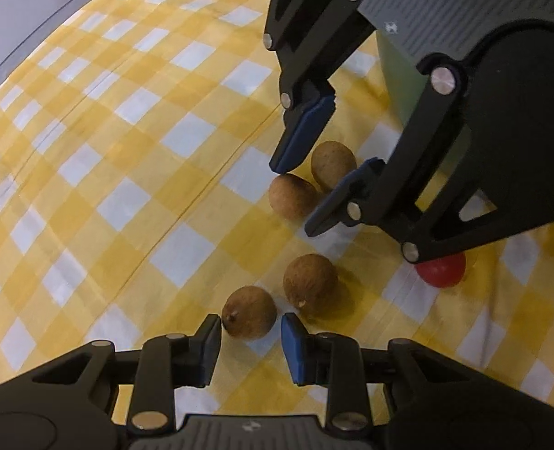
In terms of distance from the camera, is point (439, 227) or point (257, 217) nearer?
point (439, 227)

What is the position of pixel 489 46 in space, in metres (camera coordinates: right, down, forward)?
(0.051, -0.042, 0.061)

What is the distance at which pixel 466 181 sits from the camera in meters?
0.08

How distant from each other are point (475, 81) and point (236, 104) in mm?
178

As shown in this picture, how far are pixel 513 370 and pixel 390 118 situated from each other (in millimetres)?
173

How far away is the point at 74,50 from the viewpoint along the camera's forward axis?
0.889 ft

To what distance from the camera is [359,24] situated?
0.306 feet

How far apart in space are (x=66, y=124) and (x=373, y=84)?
0.781ft

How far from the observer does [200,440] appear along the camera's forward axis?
4.9 centimetres

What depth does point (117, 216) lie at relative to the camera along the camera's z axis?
19.6cm

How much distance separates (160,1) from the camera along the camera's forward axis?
287 mm

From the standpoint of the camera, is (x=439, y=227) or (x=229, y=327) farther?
(x=229, y=327)

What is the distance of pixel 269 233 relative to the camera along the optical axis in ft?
0.61

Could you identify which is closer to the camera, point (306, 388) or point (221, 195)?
point (306, 388)

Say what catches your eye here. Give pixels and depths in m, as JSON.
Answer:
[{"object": "checked table", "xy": [90, 164], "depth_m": 0.213}, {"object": "brown fruit", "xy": [250, 313], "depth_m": 0.151}]

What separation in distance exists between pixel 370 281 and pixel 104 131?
208 millimetres

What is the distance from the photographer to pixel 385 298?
169 mm

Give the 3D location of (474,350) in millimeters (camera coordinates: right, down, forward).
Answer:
(108, 66, 154)
